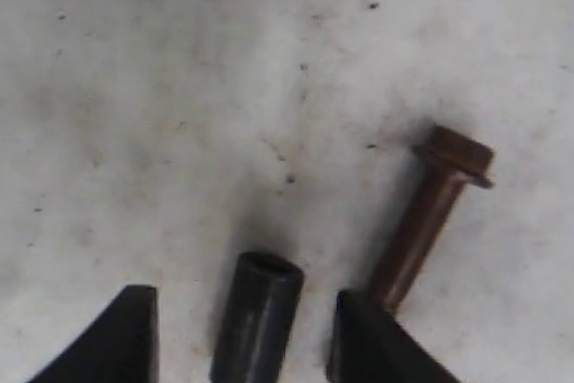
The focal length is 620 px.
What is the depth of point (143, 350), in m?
0.098
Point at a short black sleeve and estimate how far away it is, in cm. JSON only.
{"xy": [258, 323], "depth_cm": 15.6}
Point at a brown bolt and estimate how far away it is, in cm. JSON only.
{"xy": [430, 216], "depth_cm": 15.6}
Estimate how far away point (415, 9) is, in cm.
16.0
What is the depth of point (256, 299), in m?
0.156
